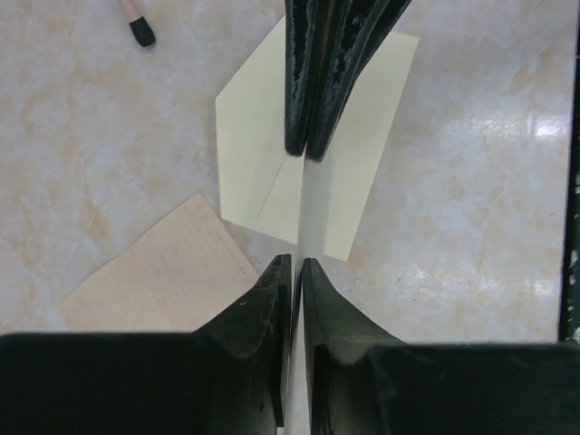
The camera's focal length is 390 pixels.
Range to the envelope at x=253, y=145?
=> 38.4 cm
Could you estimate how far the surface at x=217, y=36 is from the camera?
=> 39.9 cm
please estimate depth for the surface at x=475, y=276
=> 34.1 cm
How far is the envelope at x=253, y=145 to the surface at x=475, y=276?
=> 23.8 cm
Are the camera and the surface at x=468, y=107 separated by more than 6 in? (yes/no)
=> yes
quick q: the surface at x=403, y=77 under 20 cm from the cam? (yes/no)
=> no
